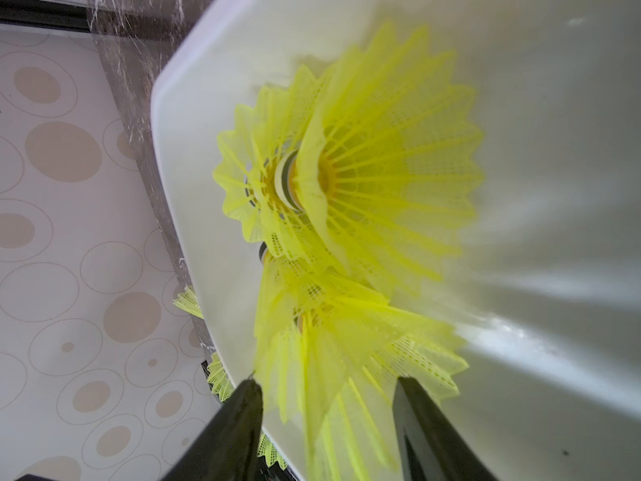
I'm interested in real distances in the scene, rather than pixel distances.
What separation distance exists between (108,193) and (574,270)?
726 mm

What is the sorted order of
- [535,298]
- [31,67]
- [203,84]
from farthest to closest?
1. [31,67]
2. [203,84]
3. [535,298]

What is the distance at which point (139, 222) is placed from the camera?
612 millimetres

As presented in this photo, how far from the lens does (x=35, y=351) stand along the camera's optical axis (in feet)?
1.711

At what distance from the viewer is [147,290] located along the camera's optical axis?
2.061ft

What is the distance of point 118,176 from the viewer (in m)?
0.585

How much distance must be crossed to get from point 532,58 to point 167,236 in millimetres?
589

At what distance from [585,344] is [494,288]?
28mm

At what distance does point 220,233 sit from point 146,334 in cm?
60.0

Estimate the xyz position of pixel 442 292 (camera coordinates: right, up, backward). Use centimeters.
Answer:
(5.2, -2.1, -11.2)

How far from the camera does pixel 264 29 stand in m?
0.081

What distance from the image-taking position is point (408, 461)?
0.270 feet

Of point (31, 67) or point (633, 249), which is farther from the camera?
point (31, 67)

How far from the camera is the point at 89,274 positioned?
563mm

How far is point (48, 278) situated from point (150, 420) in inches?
14.49

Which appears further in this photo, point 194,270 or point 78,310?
point 78,310

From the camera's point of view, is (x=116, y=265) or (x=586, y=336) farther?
(x=116, y=265)

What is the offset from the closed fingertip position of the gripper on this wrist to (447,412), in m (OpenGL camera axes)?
(0.054, -0.022, -0.024)

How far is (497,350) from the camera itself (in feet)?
0.335

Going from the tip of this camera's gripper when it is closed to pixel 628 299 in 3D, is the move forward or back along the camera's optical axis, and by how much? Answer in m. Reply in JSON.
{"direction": "back", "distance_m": 0.025}

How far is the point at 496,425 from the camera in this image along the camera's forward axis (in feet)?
0.357

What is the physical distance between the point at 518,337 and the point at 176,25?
1.017 feet

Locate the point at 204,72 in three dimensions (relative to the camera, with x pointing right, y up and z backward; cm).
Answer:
(-4.1, 5.6, -9.7)

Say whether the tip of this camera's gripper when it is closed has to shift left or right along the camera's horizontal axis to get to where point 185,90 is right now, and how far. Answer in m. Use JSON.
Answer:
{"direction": "left", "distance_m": 0.058}

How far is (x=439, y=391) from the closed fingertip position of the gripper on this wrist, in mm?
51

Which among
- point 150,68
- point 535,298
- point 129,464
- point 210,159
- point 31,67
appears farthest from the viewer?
point 129,464

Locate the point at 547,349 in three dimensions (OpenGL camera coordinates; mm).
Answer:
(77, -35, -89)
